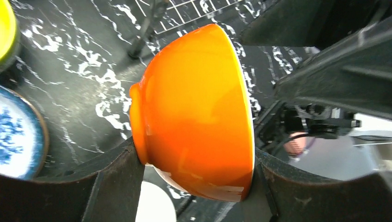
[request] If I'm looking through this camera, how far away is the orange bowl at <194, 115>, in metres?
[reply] 0.088
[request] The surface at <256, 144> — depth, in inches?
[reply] 17.2
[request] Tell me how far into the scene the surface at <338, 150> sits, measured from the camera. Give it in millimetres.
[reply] 604
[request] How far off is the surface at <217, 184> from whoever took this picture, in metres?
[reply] 0.095
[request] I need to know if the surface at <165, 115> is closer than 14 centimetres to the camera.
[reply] Yes.
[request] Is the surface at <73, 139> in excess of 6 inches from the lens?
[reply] Yes.
